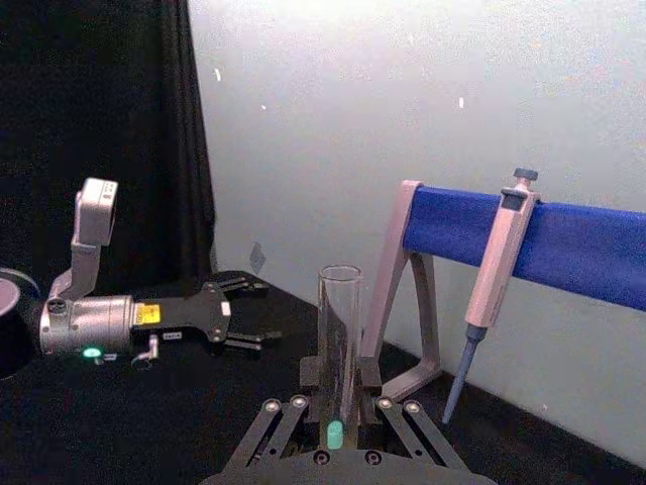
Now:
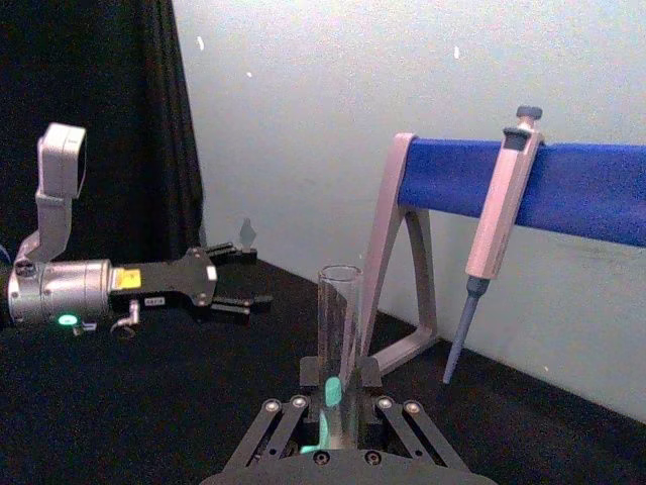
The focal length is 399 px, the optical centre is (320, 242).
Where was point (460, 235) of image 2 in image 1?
[462, 279]
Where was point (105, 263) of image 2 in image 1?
[127, 299]
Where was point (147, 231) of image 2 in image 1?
[160, 252]
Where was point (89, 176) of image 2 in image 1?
hidden
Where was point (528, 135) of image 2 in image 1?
[524, 197]
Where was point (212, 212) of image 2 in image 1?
[223, 235]
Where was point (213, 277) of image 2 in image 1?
[227, 312]
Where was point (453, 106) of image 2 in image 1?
[458, 153]
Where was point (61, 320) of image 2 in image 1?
[86, 353]
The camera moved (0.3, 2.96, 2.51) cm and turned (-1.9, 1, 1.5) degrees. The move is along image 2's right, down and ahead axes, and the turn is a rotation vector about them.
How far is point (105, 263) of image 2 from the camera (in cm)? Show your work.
In image 1: (127, 299)
Lens distortion: small
With the camera's turn undone = (127, 299) rotated by (1.9, -1, -1.5) degrees = (121, 291)
Parallax in y = 291 - 263 = 28 px
Pixels from centre = 291 - 242 = 49 px
Depth = (focal length * move down - pixels from centre * move ahead) / parallax = (399 * 2.96 - 49 * 2.51) / 28 = (1181.04 - 122.99) / 28 = 1058.05 / 28 = 37.8 cm
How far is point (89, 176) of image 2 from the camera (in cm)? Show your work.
In image 1: hidden, so can't triangulate
Depth by eye ≈ 88.5 cm
